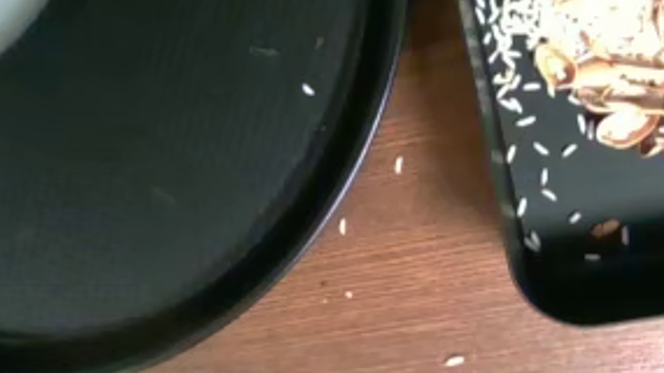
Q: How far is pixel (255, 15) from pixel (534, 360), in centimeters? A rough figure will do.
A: Best guess: 18 cm.
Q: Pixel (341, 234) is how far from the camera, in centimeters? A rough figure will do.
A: Roughly 32 cm from the viewpoint.
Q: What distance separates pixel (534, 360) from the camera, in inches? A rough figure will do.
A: 12 in from the camera.
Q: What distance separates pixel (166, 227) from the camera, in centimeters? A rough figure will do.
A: Roughly 32 cm.
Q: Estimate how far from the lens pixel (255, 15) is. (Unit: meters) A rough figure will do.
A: It's 0.30 m away.
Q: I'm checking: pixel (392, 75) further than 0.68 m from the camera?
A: Nope
